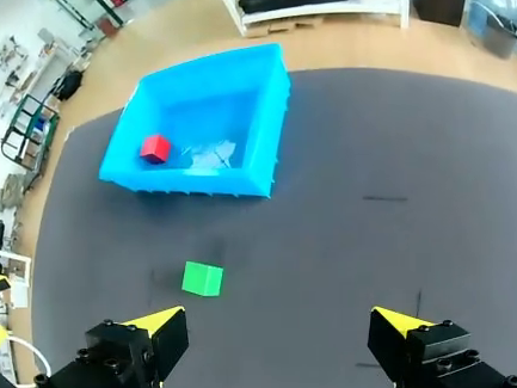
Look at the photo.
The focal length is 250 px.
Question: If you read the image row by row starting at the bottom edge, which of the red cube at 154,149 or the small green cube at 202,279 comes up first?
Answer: the small green cube

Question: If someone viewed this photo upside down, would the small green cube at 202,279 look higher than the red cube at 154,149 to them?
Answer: yes

